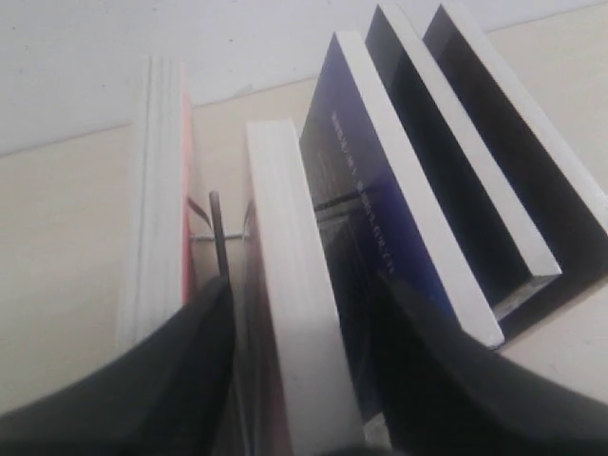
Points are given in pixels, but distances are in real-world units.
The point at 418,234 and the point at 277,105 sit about 351 millimetres from each other.
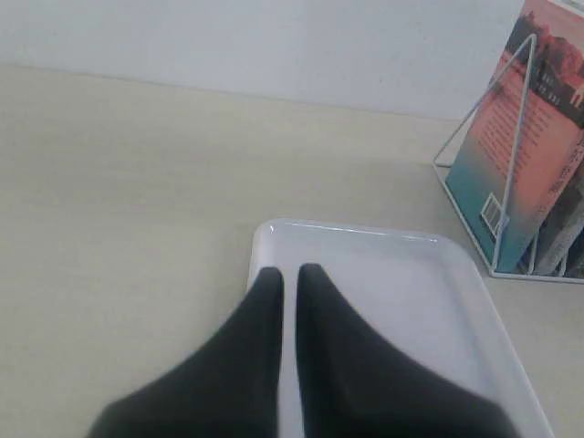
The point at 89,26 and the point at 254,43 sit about 225 millimetres from each other.
